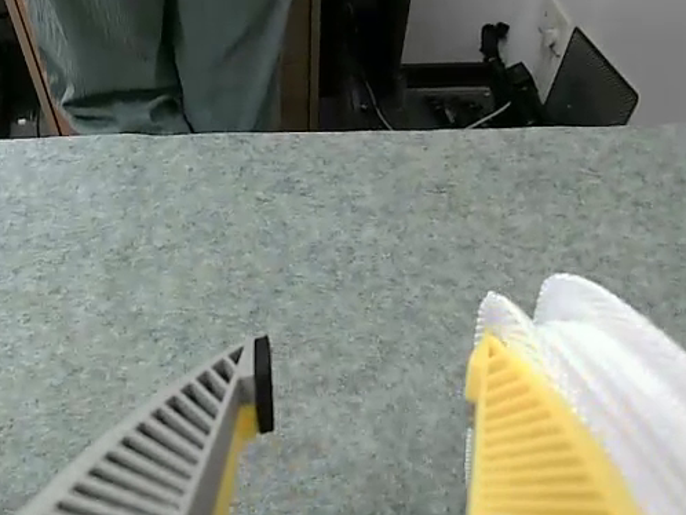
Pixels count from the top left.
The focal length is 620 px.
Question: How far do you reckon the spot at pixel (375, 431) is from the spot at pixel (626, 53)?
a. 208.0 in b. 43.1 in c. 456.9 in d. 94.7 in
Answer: b

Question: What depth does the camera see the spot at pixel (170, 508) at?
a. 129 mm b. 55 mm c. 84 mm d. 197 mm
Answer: c

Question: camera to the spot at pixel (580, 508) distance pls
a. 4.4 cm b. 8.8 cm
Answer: b

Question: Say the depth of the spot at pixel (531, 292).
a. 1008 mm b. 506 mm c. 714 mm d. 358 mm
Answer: d

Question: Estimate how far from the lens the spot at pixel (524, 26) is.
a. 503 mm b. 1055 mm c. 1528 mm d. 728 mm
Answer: c

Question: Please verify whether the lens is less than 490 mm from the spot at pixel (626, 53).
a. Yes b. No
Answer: b

